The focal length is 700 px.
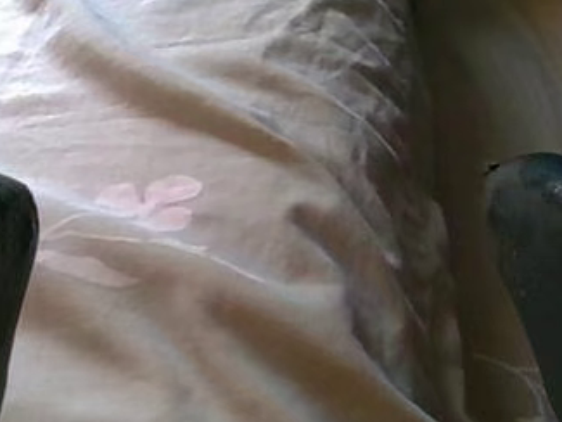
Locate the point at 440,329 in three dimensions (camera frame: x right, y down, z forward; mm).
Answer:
(58, 43, 256)

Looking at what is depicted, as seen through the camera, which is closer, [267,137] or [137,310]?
[137,310]

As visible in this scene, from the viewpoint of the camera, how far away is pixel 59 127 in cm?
27.6

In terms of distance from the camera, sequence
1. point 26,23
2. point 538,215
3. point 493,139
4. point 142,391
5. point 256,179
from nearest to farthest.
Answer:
point 538,215 < point 142,391 < point 256,179 < point 26,23 < point 493,139

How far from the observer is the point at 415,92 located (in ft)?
1.147

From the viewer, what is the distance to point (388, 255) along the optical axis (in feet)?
0.775

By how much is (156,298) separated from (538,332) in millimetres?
129

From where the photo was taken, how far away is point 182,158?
25.4cm

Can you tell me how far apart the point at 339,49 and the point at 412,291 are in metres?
0.125

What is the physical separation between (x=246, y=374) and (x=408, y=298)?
0.077 meters

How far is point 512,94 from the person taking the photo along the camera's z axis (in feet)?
1.595

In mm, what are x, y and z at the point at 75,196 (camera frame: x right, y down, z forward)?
(-72, -5, 242)

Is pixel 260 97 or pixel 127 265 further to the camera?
pixel 260 97

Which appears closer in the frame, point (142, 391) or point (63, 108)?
point (142, 391)

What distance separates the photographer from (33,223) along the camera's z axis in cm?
10.1

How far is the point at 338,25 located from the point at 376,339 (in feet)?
0.576

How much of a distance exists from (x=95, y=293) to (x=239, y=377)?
53 mm

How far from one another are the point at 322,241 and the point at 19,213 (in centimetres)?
13.6

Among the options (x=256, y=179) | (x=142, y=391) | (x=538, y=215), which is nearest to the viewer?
(x=538, y=215)

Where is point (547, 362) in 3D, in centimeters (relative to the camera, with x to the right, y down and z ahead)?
(3.4, 1.9, 8.8)

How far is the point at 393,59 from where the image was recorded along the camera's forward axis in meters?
0.339

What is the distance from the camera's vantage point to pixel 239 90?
0.927ft

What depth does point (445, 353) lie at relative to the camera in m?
0.251
